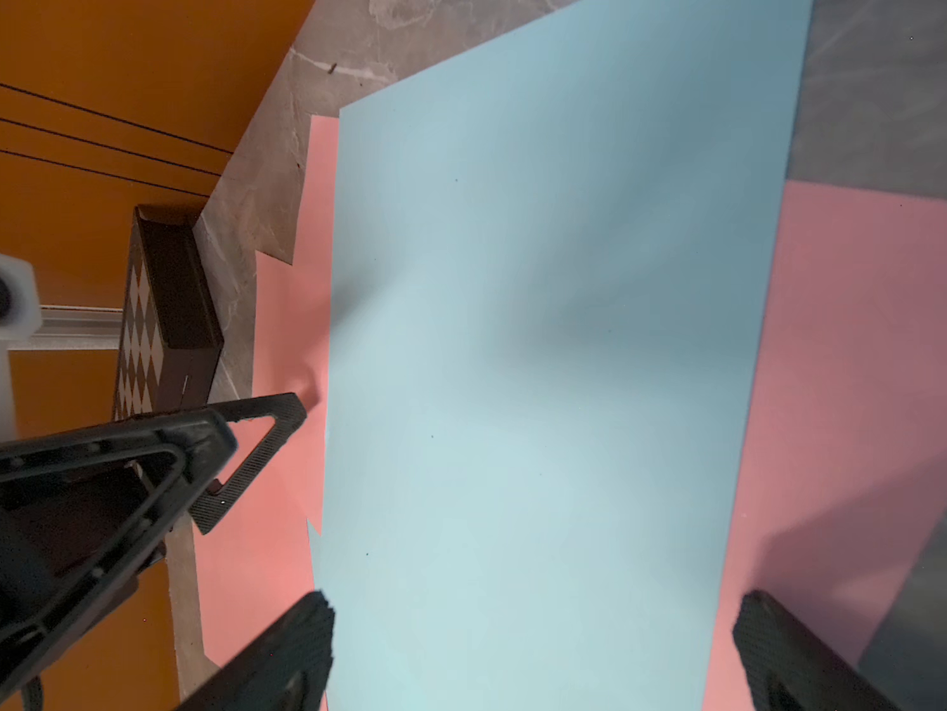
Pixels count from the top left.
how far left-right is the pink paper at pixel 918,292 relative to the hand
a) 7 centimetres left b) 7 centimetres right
b) 7 centimetres right
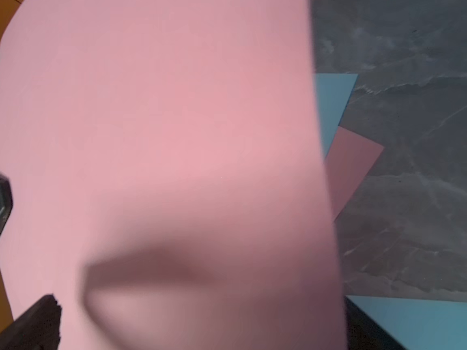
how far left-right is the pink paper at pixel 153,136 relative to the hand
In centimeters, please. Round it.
1 centimetre left.
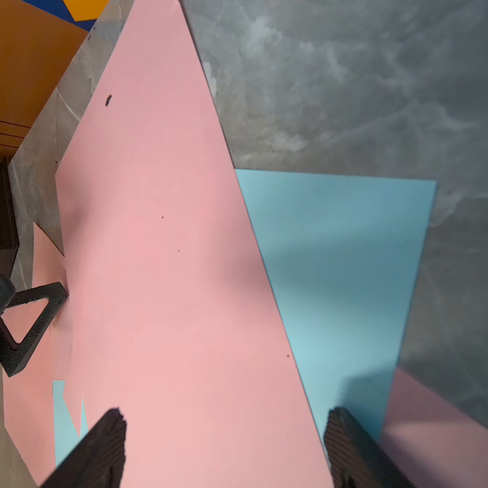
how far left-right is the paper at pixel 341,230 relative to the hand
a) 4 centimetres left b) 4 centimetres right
b) 4 centimetres right
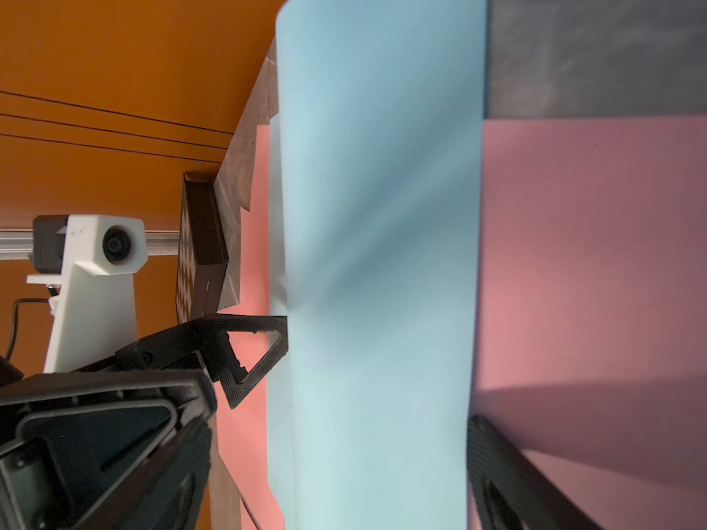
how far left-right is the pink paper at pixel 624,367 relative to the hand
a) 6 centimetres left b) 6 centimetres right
b) 6 centimetres right
